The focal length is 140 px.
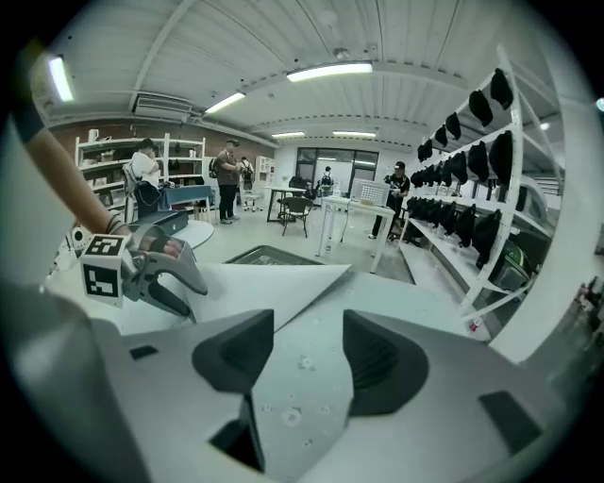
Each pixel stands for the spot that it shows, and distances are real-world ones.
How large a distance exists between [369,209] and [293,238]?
137.1 centimetres

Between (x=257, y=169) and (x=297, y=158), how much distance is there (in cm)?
175.8

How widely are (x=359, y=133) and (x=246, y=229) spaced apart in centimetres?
387.7

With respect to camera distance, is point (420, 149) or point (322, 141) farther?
point (322, 141)

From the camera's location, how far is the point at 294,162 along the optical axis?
5.548 meters

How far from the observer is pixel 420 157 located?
64.61 inches

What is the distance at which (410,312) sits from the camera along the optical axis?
10.70 inches

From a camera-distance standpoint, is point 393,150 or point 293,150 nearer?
point 393,150

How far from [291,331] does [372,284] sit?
25.6 centimetres

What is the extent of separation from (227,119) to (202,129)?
0.898 metres

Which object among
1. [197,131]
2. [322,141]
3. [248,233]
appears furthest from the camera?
[322,141]

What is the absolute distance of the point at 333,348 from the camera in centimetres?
20.0

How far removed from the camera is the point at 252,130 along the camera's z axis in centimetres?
424.3

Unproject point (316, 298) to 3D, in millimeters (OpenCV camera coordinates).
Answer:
(20, 133, 308)

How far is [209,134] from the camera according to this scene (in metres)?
3.285

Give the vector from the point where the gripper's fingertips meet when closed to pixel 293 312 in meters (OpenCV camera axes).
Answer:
(-0.022, 0.091, 0.157)

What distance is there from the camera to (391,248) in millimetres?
2455

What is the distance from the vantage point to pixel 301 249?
205.0cm

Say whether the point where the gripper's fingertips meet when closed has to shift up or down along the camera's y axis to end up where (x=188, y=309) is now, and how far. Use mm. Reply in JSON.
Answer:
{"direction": "down", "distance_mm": 88}

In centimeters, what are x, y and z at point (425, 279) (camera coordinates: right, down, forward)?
(128.3, 43.4, 126.5)

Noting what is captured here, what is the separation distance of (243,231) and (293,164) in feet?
14.418

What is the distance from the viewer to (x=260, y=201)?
4.466 meters

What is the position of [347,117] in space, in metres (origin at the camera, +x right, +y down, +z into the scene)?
(1.090, -3.340, 3.085)

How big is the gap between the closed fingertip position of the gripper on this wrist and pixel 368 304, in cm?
26.2

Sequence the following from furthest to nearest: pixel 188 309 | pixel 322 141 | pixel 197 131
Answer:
1. pixel 322 141
2. pixel 197 131
3. pixel 188 309

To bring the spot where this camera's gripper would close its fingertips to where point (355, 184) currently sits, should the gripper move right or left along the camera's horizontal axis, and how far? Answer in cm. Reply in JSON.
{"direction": "right", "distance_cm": 57.0}

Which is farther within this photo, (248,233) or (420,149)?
(248,233)
